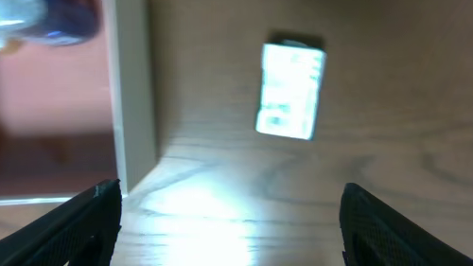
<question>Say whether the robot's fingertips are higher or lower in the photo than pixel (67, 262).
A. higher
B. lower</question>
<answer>A.</answer>
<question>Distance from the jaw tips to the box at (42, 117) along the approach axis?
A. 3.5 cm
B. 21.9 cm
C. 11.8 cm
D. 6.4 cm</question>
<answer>B.</answer>
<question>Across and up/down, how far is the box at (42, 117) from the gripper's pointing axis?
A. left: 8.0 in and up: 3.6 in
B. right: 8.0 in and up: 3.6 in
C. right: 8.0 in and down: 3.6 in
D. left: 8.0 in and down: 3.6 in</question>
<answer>D.</answer>
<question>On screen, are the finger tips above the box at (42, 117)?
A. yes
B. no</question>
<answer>B.</answer>
